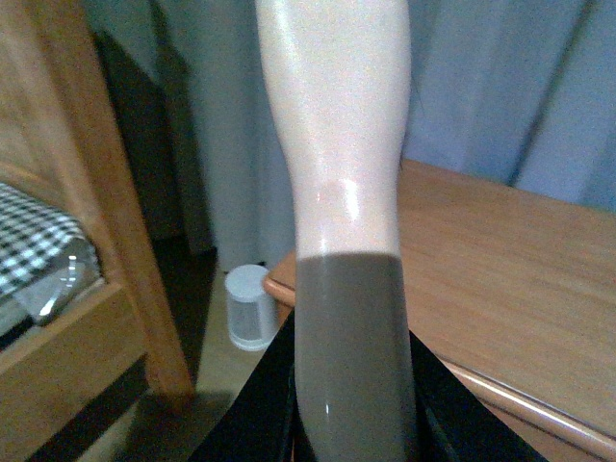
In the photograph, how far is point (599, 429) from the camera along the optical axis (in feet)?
1.076

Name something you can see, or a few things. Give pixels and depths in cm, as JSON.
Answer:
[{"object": "brush", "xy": [337, 144], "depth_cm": 8.2}]

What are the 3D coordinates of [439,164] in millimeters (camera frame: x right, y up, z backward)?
(241, 132, -705)

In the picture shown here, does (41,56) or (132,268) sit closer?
(41,56)

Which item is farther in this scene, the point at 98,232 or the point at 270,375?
the point at 98,232

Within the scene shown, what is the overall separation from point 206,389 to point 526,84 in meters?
0.724

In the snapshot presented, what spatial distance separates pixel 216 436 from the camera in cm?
6.0

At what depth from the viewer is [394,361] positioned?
70 millimetres

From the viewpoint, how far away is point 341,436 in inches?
2.59

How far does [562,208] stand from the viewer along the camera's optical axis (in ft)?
1.951

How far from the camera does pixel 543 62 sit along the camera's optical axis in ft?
1.758

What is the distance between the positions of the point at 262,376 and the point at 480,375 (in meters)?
0.361

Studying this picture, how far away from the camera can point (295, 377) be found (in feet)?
0.239

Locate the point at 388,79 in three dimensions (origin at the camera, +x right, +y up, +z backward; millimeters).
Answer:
(18, 35, -87)

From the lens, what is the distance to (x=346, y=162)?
8.2 centimetres

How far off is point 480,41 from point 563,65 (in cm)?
11.6

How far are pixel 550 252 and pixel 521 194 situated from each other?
146 mm
